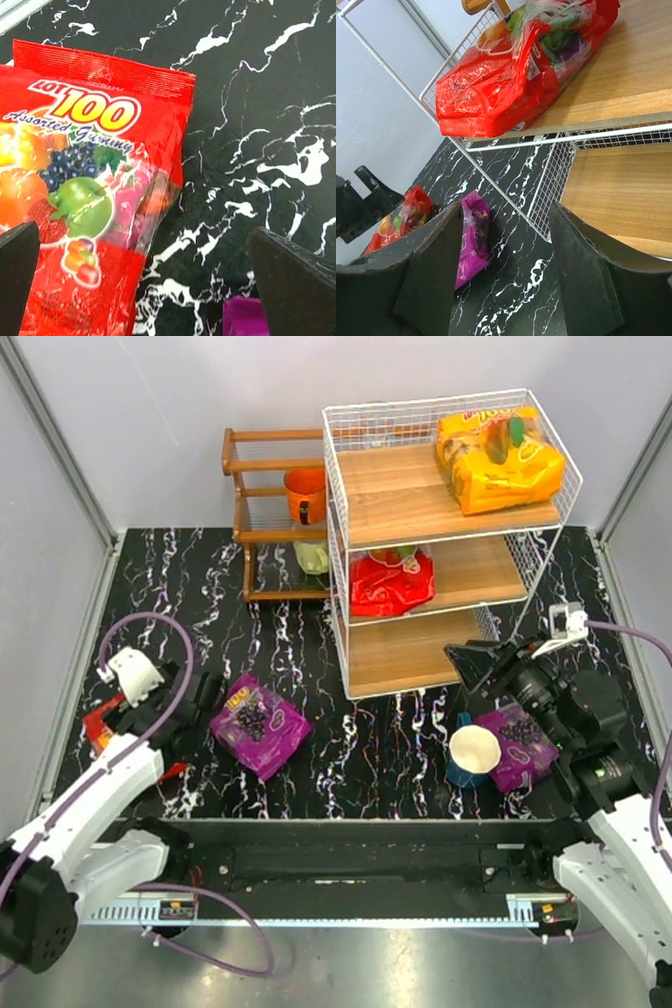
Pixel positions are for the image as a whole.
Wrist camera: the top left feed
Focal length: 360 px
### How distant is the red bag at pixel (61, 204) from the gripper fingertips? Measure in centimeters.
approx. 7.4 cm

